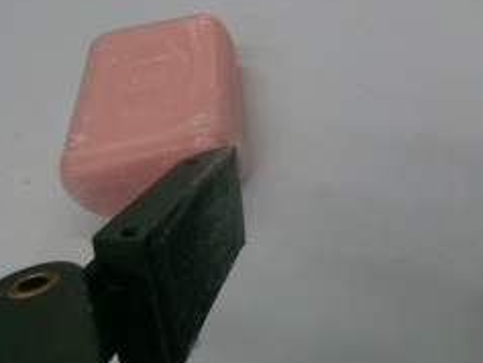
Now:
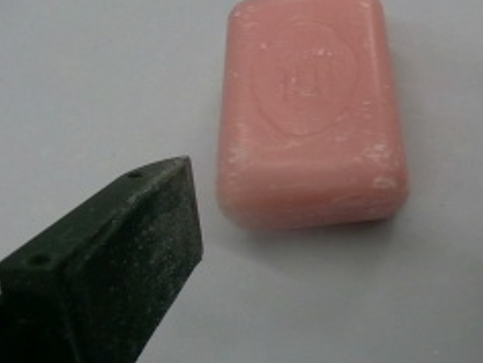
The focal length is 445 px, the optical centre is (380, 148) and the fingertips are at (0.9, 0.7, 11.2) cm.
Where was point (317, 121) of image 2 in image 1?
[150, 106]
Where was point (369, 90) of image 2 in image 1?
[198, 78]
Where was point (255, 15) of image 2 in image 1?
[110, 40]
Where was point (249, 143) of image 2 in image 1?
[91, 130]
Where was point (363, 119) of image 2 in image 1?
[190, 98]
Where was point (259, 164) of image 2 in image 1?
[97, 143]
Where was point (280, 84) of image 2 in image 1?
[123, 85]
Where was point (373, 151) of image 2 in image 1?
[195, 119]
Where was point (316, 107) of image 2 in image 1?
[152, 96]
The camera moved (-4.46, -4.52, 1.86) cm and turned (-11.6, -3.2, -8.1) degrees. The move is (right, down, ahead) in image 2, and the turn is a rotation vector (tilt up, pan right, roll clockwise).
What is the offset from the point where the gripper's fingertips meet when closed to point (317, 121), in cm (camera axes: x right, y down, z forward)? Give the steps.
Match in image 1: (150, 106)
Lens distortion: small
With the camera's turn undone = (150, 106) rotated by (11.6, 3.2, 8.1) degrees = (185, -17)
Disparity in y = -17 - 121 = -138 px
Pixels from centre = -17 - 148 = -165 px
Depth = (focal length * move down - pixels from centre * move ahead) / disparity = (445 * (-4.52) - (-165) * 1.86) / (-138) = (-2011.4 - (-306.9)) / (-138) = -1704.5 / (-138) = 12.4 cm
Right of the camera = (x - centre x) * depth / focal length = (317 - 380) * 12.4 / 445 = -1.8 cm
Down from the camera = (y - centre y) * depth / focal length = (121 - 148) * 12.4 / 445 = -0.8 cm
Offset = (right, down, depth) - fingertips = (-1.8, -0.8, 12.4) - (0.9, 0.7, 11.2) = (-2.7, -1.5, 1.2) cm
Would closing now pinch that exact spot? maybe
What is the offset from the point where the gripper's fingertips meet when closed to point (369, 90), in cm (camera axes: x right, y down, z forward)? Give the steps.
Match in image 1: (198, 78)
Lens distortion: small
With the camera's turn undone = (198, 78) rotated by (11.6, 3.2, 8.1) degrees = (235, -41)
Disparity in x = 235 - 369 = -134 px
Pixels from centre = 235 - 380 = -145 px
Depth = (focal length * move right - pixels from centre * move ahead) / disparity = (445 * (-4.46) - (-145) * 1.86) / (-134) = (-1984.7 - (-269.7)) / (-134) = -1715 / (-134) = 12.8 cm
Right of the camera = (x - centre x) * depth / focal length = (369 - 380) * 12.8 / 445 = -0.3 cm
Down from the camera = (y - centre y) * depth / focal length = (90 - 148) * 12.8 / 445 = -1.7 cm
Offset = (right, down, depth) - fingertips = (-0.3, -1.7, 12.8) - (0.9, 0.7, 11.2) = (-1.2, -2.4, 1.6) cm
Would closing now pinch that exact spot? no
